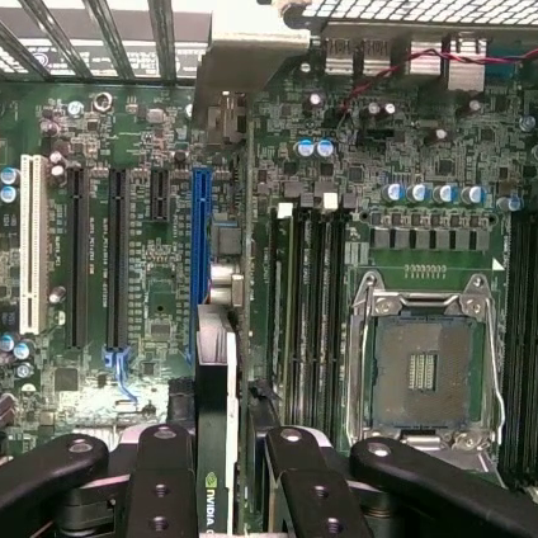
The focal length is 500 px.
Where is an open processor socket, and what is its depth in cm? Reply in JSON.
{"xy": [423, 366], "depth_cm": 25.6}
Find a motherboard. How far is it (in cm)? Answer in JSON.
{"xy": [119, 132], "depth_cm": 25.0}
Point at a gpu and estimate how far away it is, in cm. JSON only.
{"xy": [215, 400], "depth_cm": 13.0}
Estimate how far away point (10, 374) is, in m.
0.253
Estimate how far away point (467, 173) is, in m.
0.254
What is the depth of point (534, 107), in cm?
25.3
